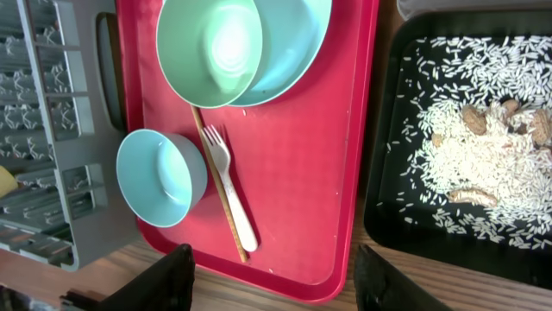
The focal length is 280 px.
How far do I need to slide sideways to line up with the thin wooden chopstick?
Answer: 4.5 cm left.
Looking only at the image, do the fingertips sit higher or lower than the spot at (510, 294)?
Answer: Higher.
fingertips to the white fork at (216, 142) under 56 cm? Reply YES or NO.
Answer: YES.
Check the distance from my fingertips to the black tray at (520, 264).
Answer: 24.7 cm.
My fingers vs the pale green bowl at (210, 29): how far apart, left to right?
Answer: 7.1 cm left.
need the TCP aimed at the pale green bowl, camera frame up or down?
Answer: Up.
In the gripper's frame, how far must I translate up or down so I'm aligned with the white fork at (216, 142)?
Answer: 5.2 cm down.
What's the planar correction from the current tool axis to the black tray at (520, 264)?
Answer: 20.1 cm right and 10.4 cm down.
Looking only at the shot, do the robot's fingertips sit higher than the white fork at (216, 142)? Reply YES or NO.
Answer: NO.
